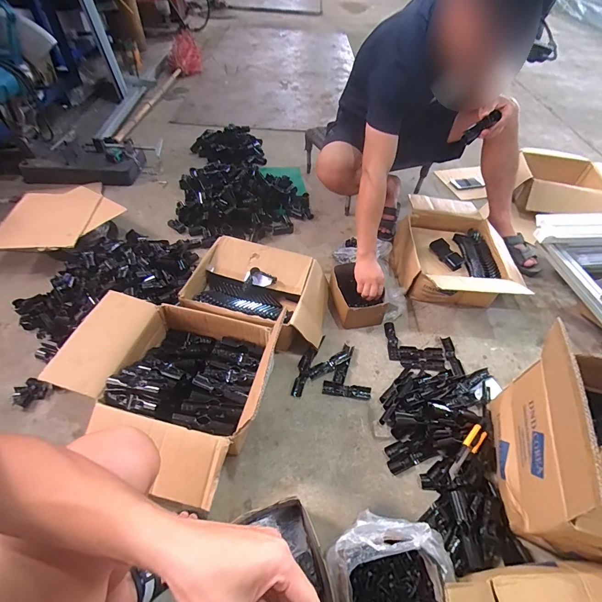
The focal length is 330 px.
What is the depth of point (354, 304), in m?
1.03
